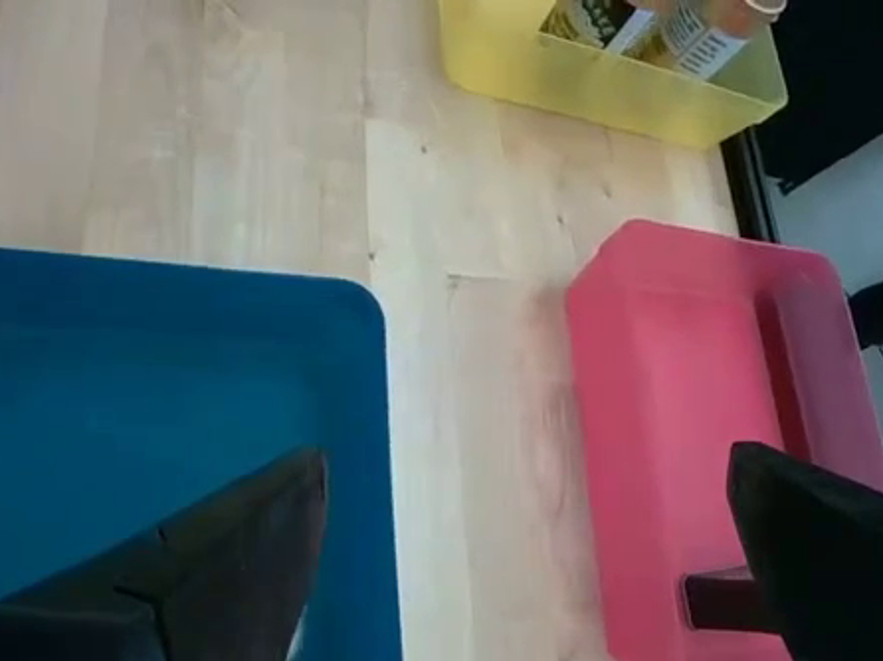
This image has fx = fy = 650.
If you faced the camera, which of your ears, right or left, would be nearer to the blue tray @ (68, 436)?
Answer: Right.
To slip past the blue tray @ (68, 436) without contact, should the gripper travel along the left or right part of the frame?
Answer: Right.
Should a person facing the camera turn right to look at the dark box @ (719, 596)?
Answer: No.
